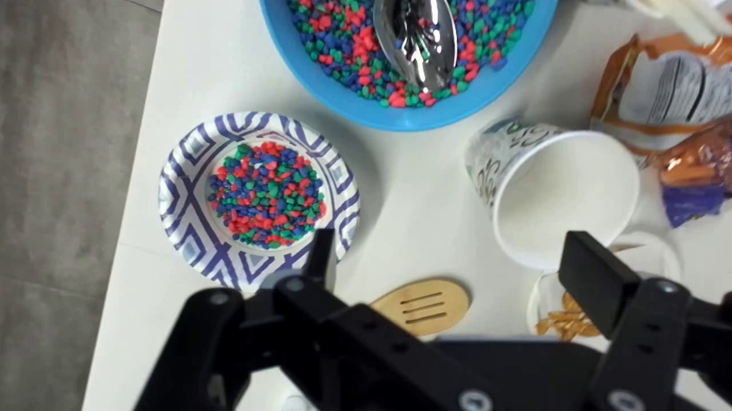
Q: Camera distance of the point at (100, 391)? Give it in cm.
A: 43.3 cm
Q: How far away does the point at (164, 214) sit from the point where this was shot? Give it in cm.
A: 31.8 cm
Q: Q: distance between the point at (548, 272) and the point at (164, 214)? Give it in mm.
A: 338 mm
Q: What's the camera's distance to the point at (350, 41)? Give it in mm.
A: 280 mm
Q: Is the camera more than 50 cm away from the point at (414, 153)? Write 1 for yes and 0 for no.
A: 0
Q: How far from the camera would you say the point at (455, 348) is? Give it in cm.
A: 9.4 cm
